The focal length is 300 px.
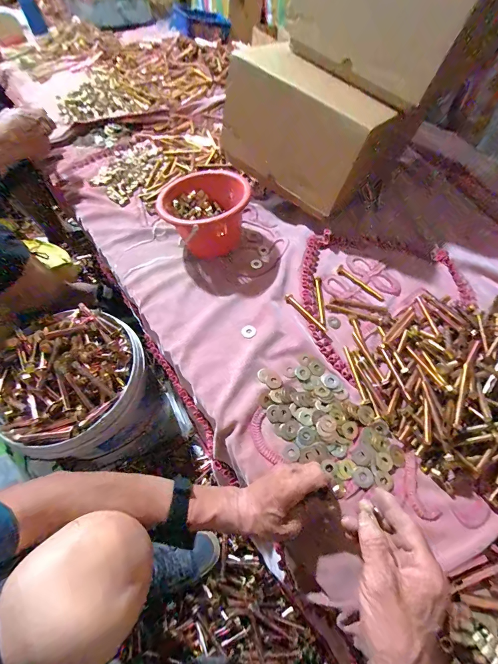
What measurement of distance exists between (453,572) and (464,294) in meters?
0.448

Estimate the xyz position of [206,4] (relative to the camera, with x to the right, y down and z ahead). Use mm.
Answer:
(-224, -1707, 1576)

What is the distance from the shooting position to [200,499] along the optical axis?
371 millimetres

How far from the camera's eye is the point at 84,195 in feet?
2.402

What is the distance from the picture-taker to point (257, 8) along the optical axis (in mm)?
1252

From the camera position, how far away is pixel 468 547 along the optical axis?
1.224 ft

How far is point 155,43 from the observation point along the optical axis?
3.752ft

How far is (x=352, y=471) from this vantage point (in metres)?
0.427

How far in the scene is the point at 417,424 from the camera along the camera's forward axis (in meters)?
0.435

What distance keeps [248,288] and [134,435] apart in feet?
1.467

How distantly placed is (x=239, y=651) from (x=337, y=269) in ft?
2.444

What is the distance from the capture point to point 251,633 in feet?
1.879

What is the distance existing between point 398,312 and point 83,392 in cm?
61.8

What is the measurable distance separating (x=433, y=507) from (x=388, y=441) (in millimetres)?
95

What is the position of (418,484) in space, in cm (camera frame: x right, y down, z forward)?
(24.0, 21.5, 42.8)

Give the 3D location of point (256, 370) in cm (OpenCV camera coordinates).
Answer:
(1.3, 6.4, 50.1)

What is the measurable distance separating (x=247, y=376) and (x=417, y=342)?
0.955ft

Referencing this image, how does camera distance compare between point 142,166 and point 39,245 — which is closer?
point 142,166

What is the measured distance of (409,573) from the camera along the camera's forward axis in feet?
0.888

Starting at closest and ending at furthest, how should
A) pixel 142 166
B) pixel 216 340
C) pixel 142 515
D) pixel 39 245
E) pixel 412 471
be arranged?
pixel 142 515
pixel 412 471
pixel 216 340
pixel 142 166
pixel 39 245

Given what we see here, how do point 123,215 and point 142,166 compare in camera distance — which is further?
point 142,166

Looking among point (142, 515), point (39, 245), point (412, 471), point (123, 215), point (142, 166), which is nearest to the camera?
point (142, 515)

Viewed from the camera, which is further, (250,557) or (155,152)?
(155,152)
